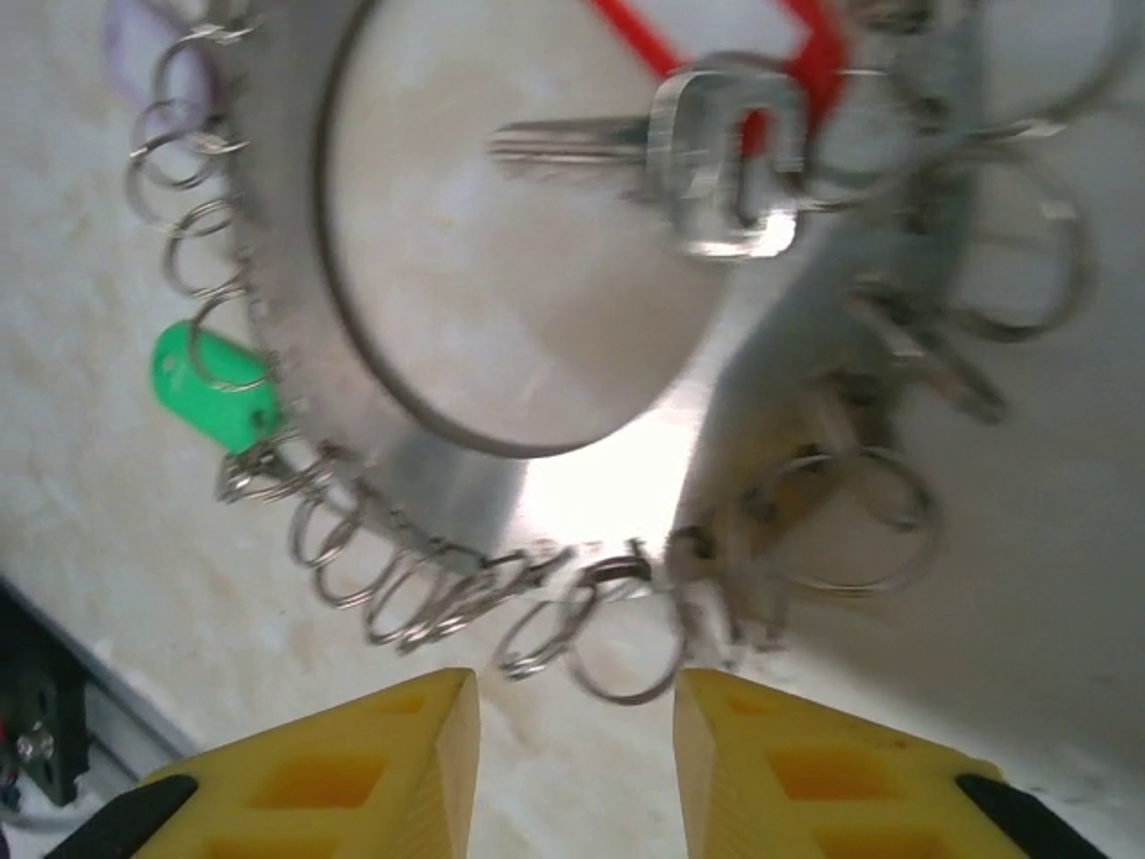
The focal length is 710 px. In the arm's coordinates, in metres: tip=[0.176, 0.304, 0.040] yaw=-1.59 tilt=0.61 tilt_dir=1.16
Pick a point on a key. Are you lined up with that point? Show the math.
Key: pixel (721, 201)
Going straight down, the gripper lands at: (674, 613)
Offset right in the picture ≈ 0.005 m
Offset up in the picture ≈ 0.065 m
Picture right, in the arm's axes = (cos(yaw), sin(yaw)) = (cos(-1.59), sin(-1.59)) = (-0.019, -1.000)
Picture up, in the arm's axes = (-sin(yaw), cos(yaw)) = (1.000, -0.019)
Move = offset right * picture right + offset up * picture up = 0.005 * (-0.019, -1.000) + 0.065 * (1.000, -0.019) = (0.065, -0.006) m
Target = tip + move = (0.176, 0.304) + (0.065, -0.006) = (0.241, 0.298) m
Distance to move = sqrt(0.065^2 + (-0.006)^2) = 0.065 m
Lined up (within 0.02 m)? 0.065 >= 0.02, so no
